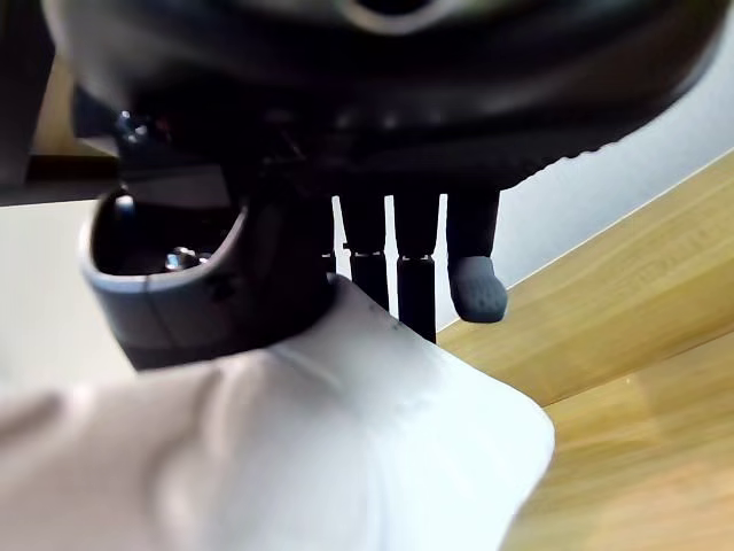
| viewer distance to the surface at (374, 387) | 7.1 cm. |
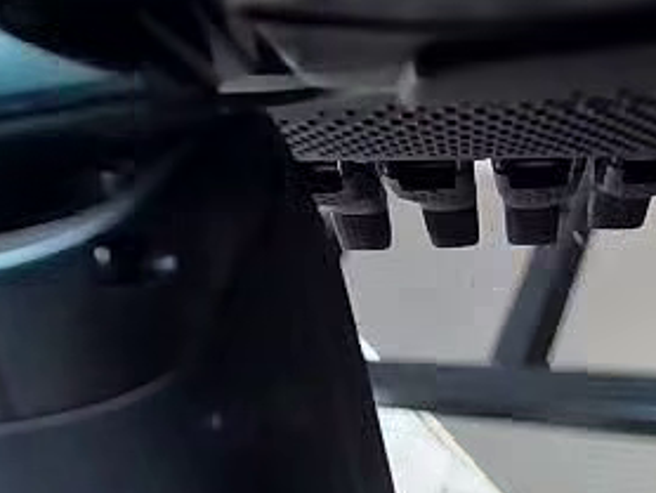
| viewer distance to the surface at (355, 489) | 6.5 cm. |
